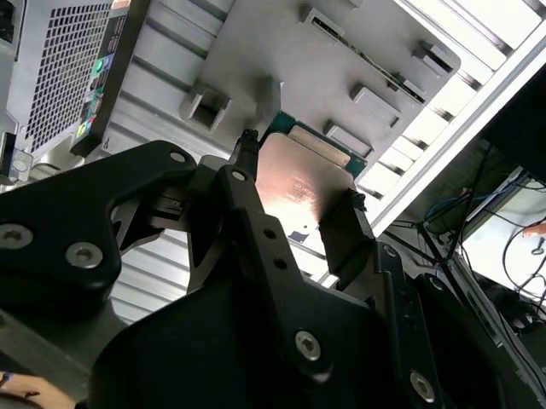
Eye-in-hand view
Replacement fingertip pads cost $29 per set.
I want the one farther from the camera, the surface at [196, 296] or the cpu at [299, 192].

The cpu at [299, 192]

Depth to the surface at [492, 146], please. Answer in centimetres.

127.4 cm

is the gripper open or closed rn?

Closed on an object

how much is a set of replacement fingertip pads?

A set costs $29.

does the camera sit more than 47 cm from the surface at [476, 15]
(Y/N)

N

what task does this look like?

Handling a chip-like computer part, maybe placing it in a fixture

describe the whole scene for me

A black gripper with visible screws is holding a shiny metal-topped piece with a green edge over a grey metal plate that has raised tabs and cutouts. Ribbed light-colored metal surfaces surround the plate. There's a perforated metal panel at the upper left and loose dark and blue cables on the right.

